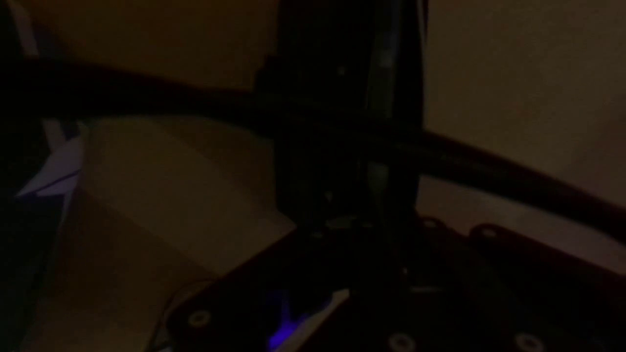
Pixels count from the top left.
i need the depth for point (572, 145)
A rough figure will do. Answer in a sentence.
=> Looking through the camera, point (572, 145) is about 13 in away.
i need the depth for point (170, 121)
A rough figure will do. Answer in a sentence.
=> Looking through the camera, point (170, 121) is about 10 in away.
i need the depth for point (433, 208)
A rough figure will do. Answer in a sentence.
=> Looking through the camera, point (433, 208) is about 13 in away.
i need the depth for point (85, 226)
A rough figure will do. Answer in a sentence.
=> Looking through the camera, point (85, 226) is about 10 in away.
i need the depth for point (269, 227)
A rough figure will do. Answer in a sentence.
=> Looking through the camera, point (269, 227) is about 11 in away.
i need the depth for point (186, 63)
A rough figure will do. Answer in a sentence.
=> Looking through the camera, point (186, 63) is about 10 in away.
